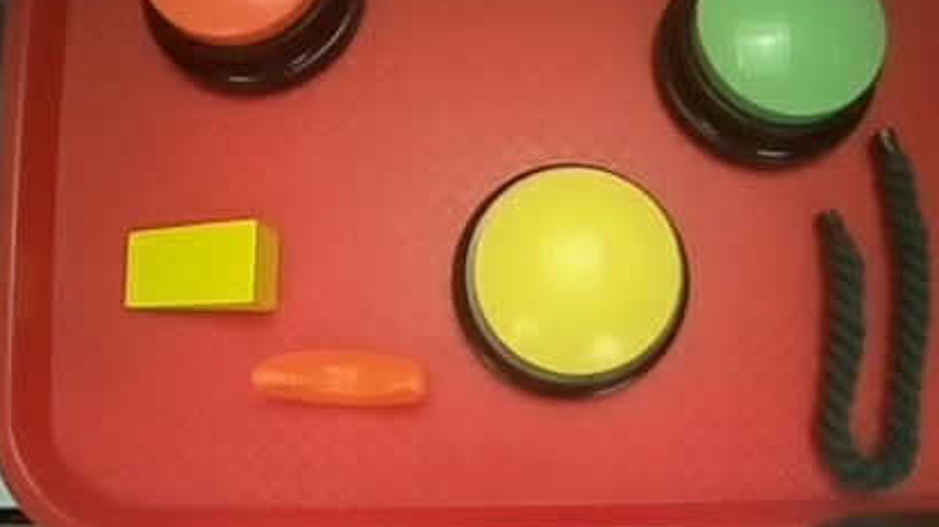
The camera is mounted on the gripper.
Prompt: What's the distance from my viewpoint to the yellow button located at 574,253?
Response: Depth: 26.1 cm.

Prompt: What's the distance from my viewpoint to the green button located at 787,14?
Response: Depth: 26.1 cm.

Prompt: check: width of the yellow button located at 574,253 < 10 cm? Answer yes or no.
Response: yes

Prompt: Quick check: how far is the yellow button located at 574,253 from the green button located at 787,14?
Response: I'd say 11.5 cm.

